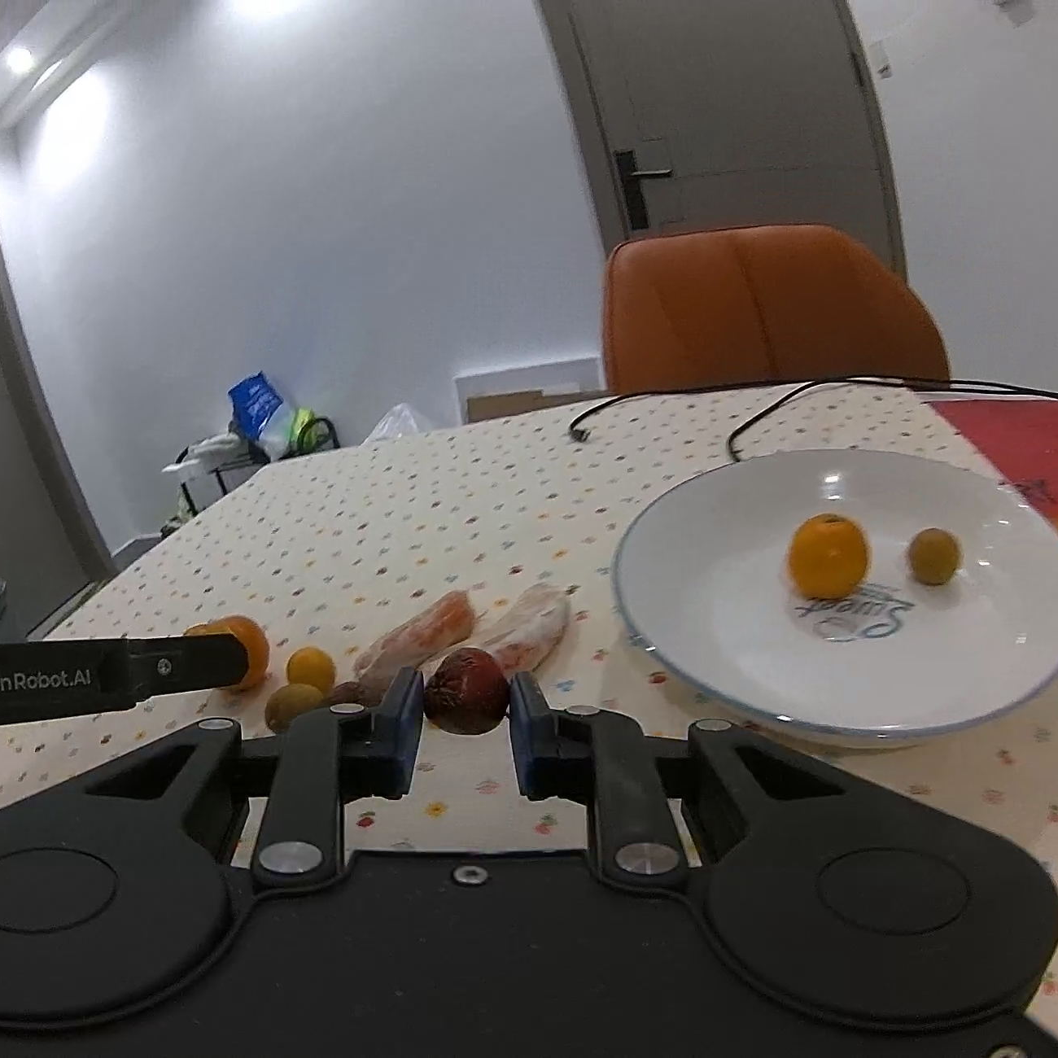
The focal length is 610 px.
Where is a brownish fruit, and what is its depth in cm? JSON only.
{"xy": [469, 688], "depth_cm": 13.1}
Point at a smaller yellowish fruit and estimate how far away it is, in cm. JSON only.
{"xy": [934, 553], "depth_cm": 21.3}
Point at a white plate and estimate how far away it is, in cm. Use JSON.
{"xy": [902, 659], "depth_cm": 19.2}
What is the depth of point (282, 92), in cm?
152.1
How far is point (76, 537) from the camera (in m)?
2.469
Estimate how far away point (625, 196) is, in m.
1.461
